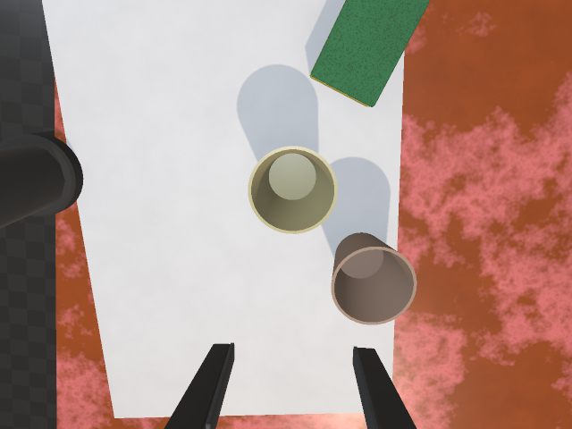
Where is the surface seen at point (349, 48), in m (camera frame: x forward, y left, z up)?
(0.391, -0.060, 0.158)

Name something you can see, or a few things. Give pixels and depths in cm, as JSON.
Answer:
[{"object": "sponge", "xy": [366, 46], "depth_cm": 39.1}, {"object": "cup", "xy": [292, 189], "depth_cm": 45.4}]

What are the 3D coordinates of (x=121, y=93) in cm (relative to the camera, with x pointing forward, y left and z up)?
(43.3, 17.2, 12.7)

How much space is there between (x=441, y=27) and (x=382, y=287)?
0.275 m

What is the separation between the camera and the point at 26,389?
1253 mm

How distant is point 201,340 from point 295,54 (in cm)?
34.9

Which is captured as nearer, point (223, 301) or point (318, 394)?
point (223, 301)

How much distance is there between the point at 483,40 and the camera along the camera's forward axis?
416mm

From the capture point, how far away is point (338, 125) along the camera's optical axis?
1.441 feet

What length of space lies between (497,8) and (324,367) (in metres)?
0.442

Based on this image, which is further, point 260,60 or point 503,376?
point 503,376

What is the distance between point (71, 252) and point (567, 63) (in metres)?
0.578

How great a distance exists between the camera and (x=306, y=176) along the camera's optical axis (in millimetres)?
450

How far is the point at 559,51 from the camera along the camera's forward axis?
0.418 metres

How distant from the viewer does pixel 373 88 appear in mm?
401

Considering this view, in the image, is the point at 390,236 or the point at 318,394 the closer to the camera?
the point at 390,236

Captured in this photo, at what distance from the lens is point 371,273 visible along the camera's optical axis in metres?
0.479

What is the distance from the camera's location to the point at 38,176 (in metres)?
0.394
